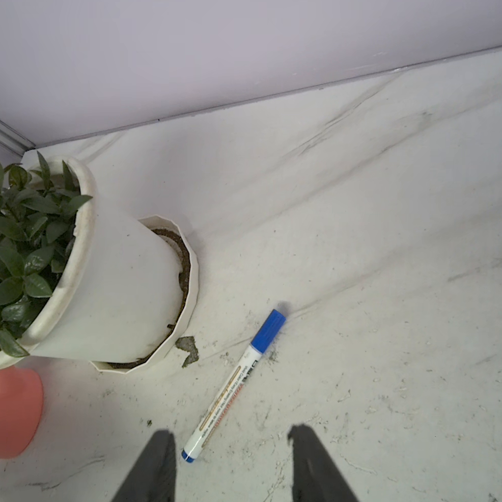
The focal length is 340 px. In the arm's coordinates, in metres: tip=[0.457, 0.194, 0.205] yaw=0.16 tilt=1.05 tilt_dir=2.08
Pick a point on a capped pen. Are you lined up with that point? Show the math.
Capped pen: at (234, 384)
Where the gripper would land if it went straight down: (360, 443)
Error right in the picture ≈ -0.088 m
Error up in the picture ≈ 0.042 m
Picture right, in the arm's axes = (cos(yaw), sin(yaw)) = (cos(0.16), sin(0.16)) = (0.987, 0.159)
Picture up, in the arm's axes = (-sin(yaw), cos(yaw)) = (-0.159, 0.987)
Move = error right * picture right + error up * picture up = -0.088 * (0.987, 0.159) + 0.042 * (-0.159, 0.987) = (-0.094, 0.027) m
Goal = tip + move = (0.457, 0.194) + (-0.094, 0.027) = (0.363, 0.221) m
Length of the move = sqrt((-0.094)^2 + 0.027^2) = 0.098 m
Lined up (within 0.02 m)? 0.098 >= 0.02, so no
